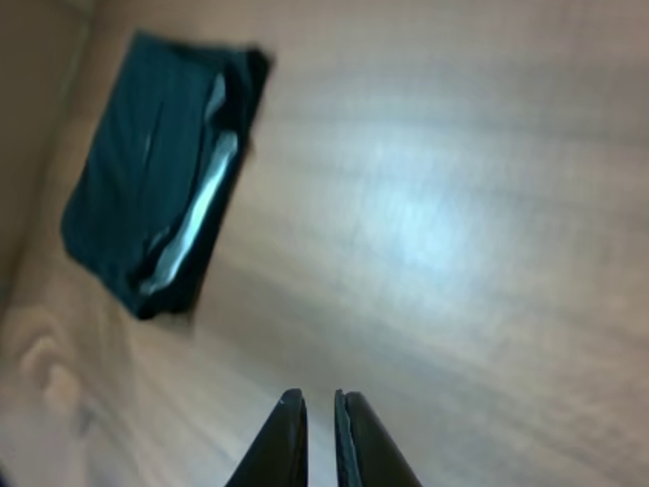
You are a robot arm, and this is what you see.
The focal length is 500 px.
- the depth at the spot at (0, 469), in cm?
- 71.3 cm.
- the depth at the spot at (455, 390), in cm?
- 31.0 cm.
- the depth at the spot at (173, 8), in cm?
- 61.2 cm.
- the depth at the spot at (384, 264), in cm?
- 35.7 cm.
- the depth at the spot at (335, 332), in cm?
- 37.5 cm.
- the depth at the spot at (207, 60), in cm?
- 48.7 cm.
